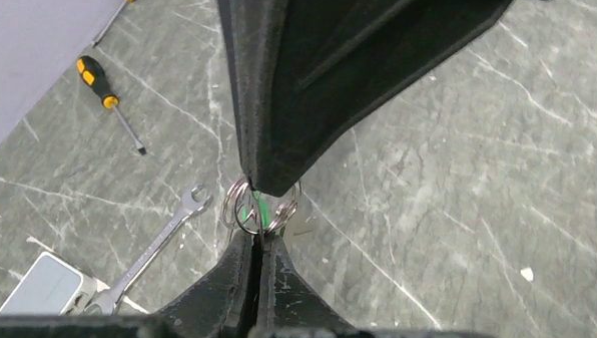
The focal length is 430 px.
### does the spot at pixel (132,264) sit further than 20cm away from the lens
yes

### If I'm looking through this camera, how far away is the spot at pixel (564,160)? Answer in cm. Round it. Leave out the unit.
38

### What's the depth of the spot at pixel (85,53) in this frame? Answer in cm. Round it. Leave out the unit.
63

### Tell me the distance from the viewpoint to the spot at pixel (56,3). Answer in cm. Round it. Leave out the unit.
59

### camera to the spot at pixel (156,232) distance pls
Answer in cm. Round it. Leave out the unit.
44

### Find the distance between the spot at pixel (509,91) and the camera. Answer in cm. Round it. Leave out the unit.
43

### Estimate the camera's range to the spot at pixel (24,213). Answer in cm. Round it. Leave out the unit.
49

